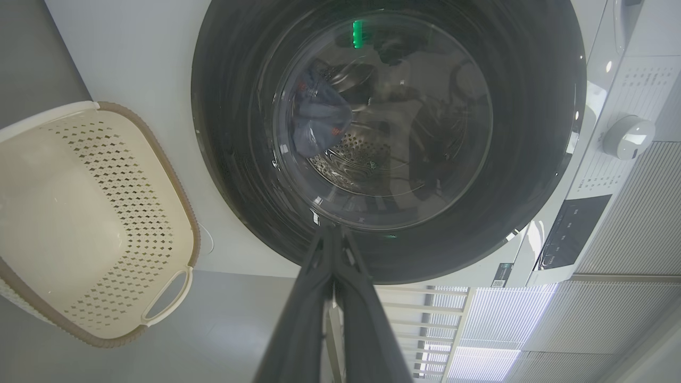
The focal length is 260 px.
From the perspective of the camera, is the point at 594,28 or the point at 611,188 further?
the point at 611,188

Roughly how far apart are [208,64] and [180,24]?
0.08m

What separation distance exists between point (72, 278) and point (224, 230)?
0.23 metres

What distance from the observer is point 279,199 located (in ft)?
1.28

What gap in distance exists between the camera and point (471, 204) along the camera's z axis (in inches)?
13.98

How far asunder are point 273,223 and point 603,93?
45.8 cm

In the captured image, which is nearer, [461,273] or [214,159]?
[214,159]

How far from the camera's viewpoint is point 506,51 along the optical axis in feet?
0.86

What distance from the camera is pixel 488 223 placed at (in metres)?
0.35

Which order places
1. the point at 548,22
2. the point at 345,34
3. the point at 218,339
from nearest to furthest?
the point at 548,22 → the point at 345,34 → the point at 218,339

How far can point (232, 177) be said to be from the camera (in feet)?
1.21

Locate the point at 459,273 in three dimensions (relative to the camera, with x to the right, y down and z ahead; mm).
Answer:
(210, 156, 459)

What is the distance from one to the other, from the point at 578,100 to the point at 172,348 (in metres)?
0.81

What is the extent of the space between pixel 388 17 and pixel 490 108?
0.536ft

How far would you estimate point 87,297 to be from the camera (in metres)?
0.37

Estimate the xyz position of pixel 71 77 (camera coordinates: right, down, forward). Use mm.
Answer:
(-411, -166, 367)

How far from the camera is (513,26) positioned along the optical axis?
0.814ft

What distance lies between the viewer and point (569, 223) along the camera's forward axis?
389 mm

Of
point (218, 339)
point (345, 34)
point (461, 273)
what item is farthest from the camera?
point (218, 339)

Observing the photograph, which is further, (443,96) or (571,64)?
(443,96)

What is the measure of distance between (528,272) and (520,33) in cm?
39.2

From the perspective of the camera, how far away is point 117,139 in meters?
0.36

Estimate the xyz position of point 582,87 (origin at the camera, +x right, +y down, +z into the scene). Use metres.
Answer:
(0.257, -0.105, 0.263)
